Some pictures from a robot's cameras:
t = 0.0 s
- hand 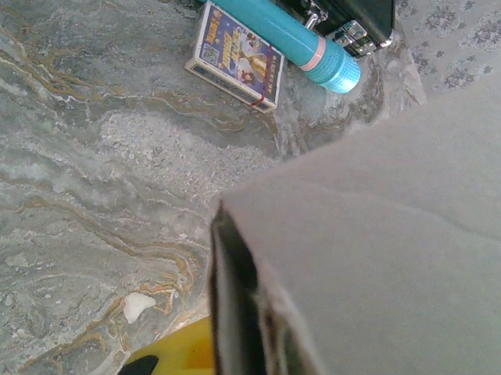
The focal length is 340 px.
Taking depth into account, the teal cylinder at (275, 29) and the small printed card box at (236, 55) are 5.2cm apart.
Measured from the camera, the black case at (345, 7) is 35.1cm away.
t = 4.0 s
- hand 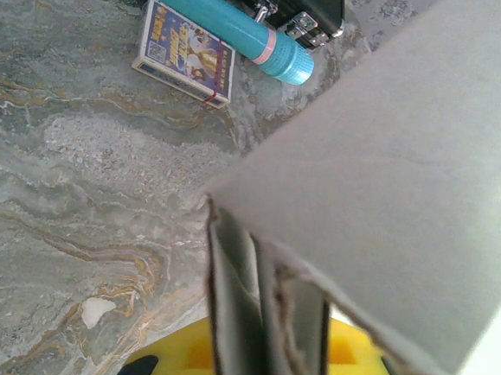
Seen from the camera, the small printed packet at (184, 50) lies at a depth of 29.1cm.
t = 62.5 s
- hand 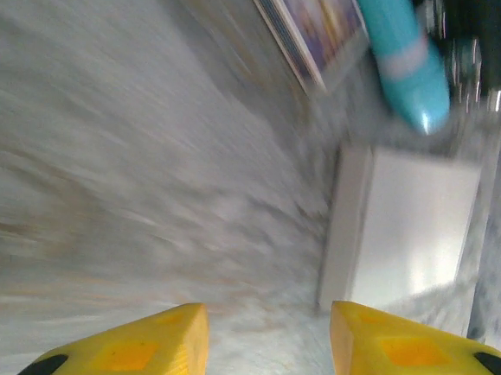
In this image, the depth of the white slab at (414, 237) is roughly 29.4cm.
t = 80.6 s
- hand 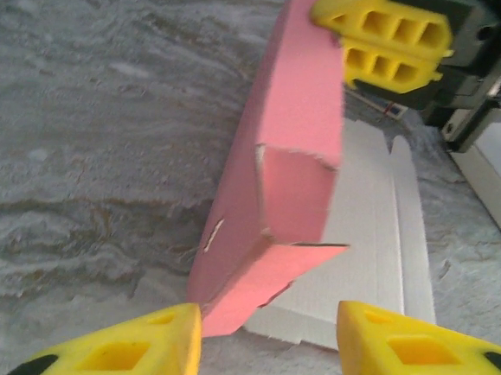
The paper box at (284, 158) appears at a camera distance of 10.6cm.
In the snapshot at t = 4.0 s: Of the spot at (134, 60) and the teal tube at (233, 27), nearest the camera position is the spot at (134, 60).
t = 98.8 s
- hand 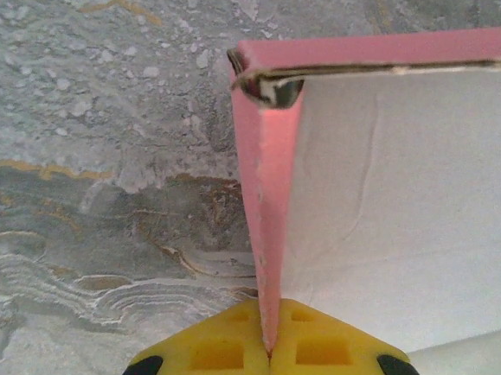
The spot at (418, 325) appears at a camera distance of 13.1cm.
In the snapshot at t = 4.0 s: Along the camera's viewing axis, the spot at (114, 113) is 26.0cm out.
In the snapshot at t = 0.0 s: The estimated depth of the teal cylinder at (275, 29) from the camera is 31.3cm.
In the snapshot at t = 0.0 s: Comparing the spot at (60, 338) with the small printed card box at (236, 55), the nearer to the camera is the spot at (60, 338).
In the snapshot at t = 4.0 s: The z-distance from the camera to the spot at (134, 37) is 28.1cm.
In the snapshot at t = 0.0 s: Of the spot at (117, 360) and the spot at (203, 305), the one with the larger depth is the spot at (203, 305).
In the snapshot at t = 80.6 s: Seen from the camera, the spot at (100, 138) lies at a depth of 25.3cm.
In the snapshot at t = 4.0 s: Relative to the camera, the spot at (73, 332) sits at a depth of 21.6cm.
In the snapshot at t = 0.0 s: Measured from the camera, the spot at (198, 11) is 29.3cm away.
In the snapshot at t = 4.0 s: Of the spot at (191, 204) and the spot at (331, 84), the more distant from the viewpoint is the spot at (331, 84).
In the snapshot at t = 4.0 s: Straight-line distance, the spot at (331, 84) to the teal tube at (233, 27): 20.9cm.
